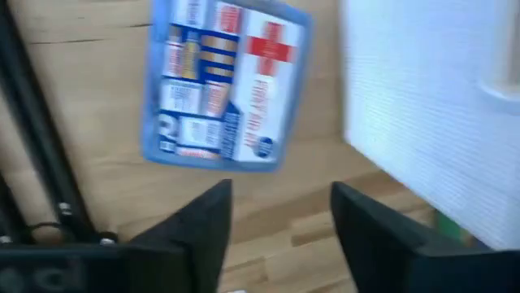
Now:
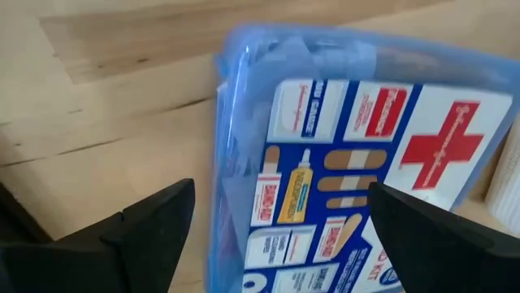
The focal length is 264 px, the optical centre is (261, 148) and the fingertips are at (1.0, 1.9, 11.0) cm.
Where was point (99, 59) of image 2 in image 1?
out of view
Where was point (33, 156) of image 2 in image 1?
[50, 40]
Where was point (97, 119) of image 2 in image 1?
[91, 25]
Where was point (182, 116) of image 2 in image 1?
[136, 32]
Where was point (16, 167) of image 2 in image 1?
[38, 45]
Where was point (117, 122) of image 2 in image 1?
[101, 29]
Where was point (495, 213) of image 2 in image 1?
[350, 136]
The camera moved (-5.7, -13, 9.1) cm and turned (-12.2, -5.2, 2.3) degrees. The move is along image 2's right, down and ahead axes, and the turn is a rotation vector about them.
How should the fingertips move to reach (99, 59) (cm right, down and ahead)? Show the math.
Match in image 1: out of view, so can't triangulate
Depth ≈ 10.2 cm
Right of the camera = (x - centre x) · depth / focal length = (99 - 261) · 10.2 / 264 = -6.3 cm
Down from the camera = (y - centre y) · depth / focal length = (59 - 148) · 10.2 / 264 = -3.4 cm
Offset = (right, down, depth) - fingertips = (-6.3, -3.4, 10.2) - (1.0, 1.9, 11.0) = (-7.3, -5.3, -0.8) cm
Would closing now pinch that exact spot? no
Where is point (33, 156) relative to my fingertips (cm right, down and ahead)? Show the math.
Match in image 1: (50, 40)
Lens distortion: small
With the camera's turn undone = (50, 40) rotated by (12.2, 5.2, -2.3) degrees = (61, -13)
Disparity in y = -13 - 156 = -169 px
Pixels from centre = -13 - 148 = -161 px
Depth = (focal length · move down - pixels from centre · move ahead) / disparity = (264 · (-13) - (-161) · 9.1) / (-169) = (-3432 - (-1465.1)) / (-169) = -1966.9 / (-169) = 11.6 cm
Right of the camera ≈ -10.2 cm
Down from the camera ≈ 0.3 cm
Offset = (right, down, depth) - fingertips = (-10.2, 0.3, 11.6) - (1.0, 1.9, 11.0) = (-11.2, -1.6, 0.6) cm
Would closing now pinch that exact spot? no
